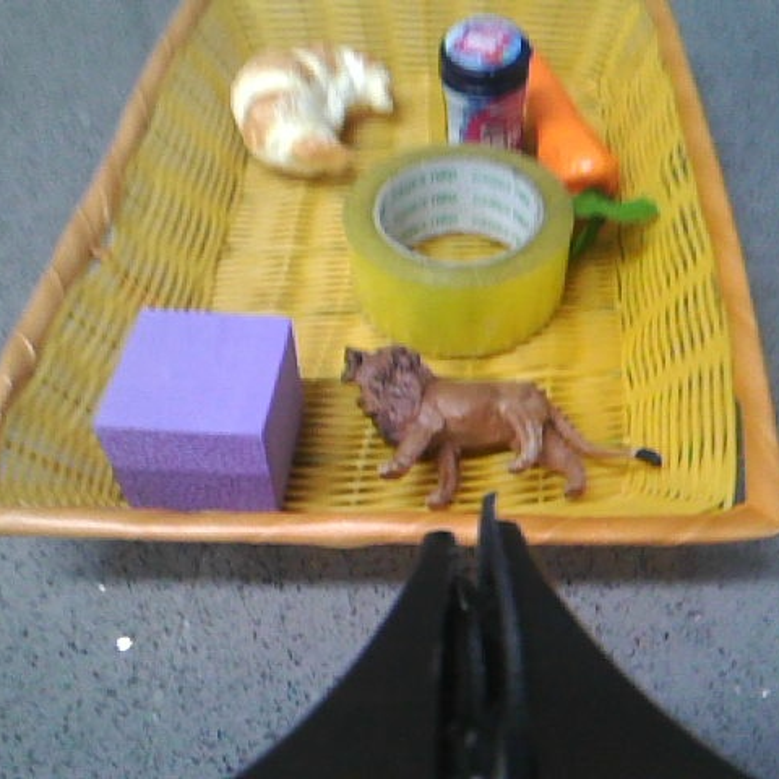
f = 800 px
Prompt: To get to the yellow basket near [646, 356] in this view, which way must the dark-lidded jar slide, left or right?
Response: right

Prompt: In the wrist camera's frame, what's the left/right, up/down and forward/back translation from the yellow basket near [646, 356] to the yellow tape roll near [481, 307]?
Response: left by 7.6 cm, then up by 2.2 cm, then back by 0.9 cm

Prompt: which direction does the carrot need to go to line up with the gripper, right or left as seen in the picture?
Response: left

